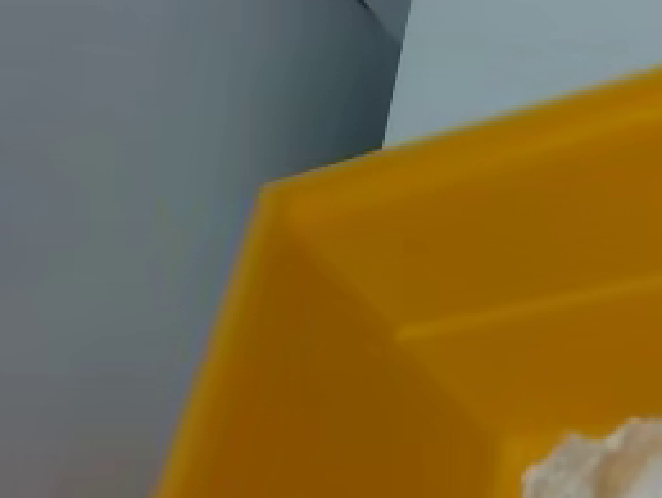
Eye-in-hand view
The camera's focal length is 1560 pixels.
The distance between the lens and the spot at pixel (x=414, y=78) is 63.6 cm.
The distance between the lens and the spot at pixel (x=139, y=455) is 48.2 cm.
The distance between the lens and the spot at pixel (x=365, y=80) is 73.4 cm.
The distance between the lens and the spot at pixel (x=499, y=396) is 45.3 cm.
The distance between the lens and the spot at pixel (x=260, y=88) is 64.5 cm.
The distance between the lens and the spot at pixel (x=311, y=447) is 40.5 cm.
